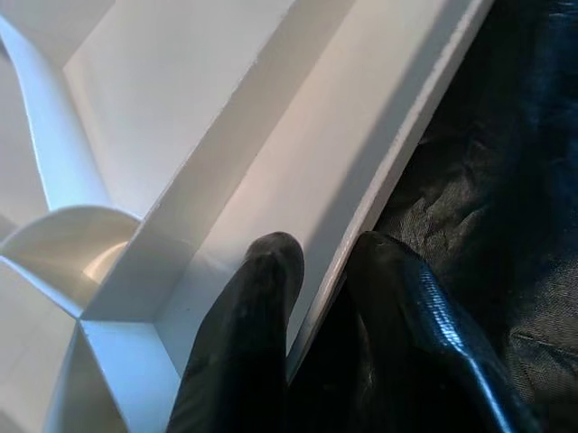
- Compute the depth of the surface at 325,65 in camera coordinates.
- 16.3 centimeters.
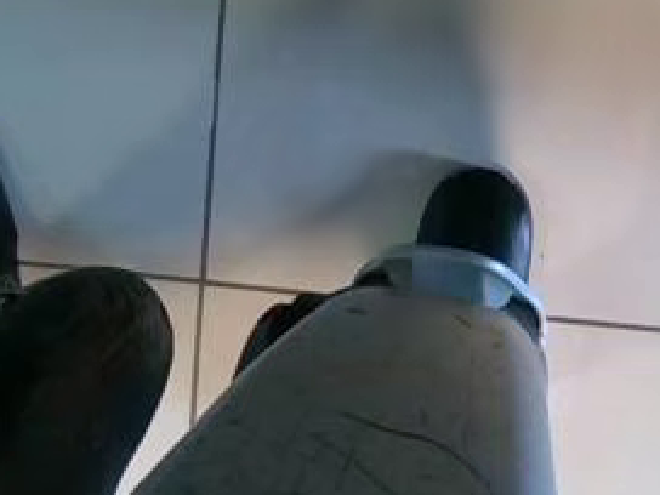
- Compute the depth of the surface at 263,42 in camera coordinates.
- 59.7 centimeters.
